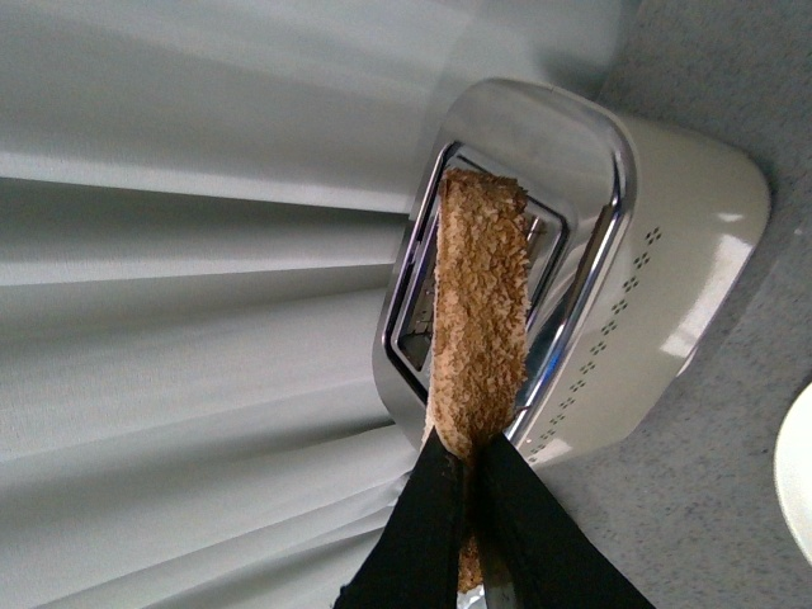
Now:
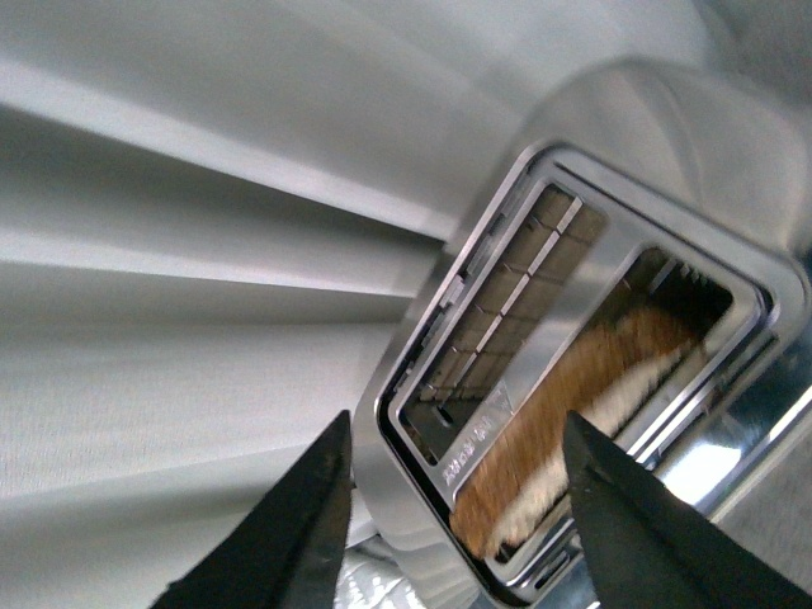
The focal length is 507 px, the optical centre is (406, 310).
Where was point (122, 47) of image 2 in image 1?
[183, 140]
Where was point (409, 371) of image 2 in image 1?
[400, 312]
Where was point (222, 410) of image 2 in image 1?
[285, 358]
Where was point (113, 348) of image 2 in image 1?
[209, 324]
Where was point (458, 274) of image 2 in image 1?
[416, 239]
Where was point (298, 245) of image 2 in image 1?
[315, 238]
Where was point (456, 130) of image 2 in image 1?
[416, 133]
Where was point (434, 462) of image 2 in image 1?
[420, 368]
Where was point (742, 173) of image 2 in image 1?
[543, 149]
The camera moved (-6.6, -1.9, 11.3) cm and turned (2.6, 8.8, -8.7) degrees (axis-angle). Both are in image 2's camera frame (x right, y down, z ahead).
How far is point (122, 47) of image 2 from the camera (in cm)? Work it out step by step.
Same point in image 1: (183, 140)
Lens distortion: small
Without the rotation = (183, 140) rotated by (-2.6, -8.8, 8.7) degrees = (117, 113)
Shift in y = 113 - 47 = 66 px
Pixels from centre = 113 - 310 = -197 px
Depth = (focal length · move down - pixels from centre · move ahead) / shift = (507 · (-1.9) - (-197) · 11.3) / 66 = (-963.3 - (-2226.1)) / 66 = 1262.8 / 66 = 19.1 cm
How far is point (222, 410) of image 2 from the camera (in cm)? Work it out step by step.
Same point in image 1: (285, 358)
Lens distortion: small
Without the rotation = (285, 358) rotated by (-2.6, -8.8, 8.7) degrees = (190, 358)
Shift in y = 358 - 410 = -52 px
Pixels from centre = 358 - 310 = 48 px
Depth = (focal length · move down - pixels from centre · move ahead) / shift = (507 · (-1.9) - 48 · 11.3) / (-52) = (-963.3 - 542.4) / (-52) = -1505.7 / (-52) = 29.0 cm
